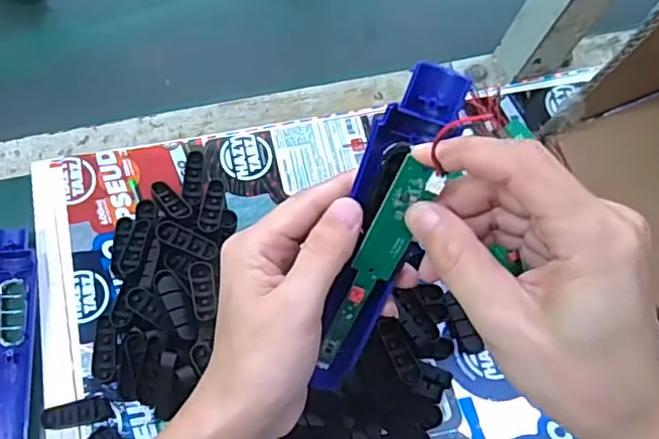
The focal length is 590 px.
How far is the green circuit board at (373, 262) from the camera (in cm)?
29.2
